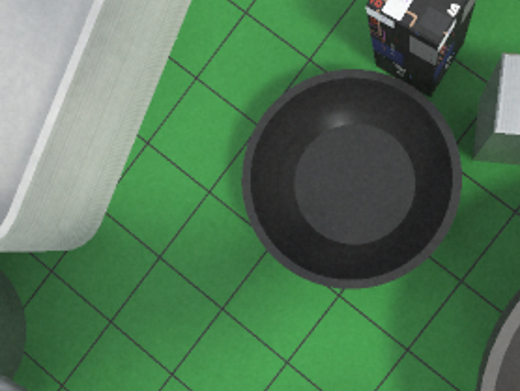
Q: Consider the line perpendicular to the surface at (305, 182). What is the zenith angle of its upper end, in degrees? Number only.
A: 0
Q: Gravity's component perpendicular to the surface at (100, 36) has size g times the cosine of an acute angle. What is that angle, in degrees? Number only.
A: 89
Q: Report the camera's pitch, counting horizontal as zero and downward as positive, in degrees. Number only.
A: 77
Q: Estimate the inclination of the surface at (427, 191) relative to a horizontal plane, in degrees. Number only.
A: 44
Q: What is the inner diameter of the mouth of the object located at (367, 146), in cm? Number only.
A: 9
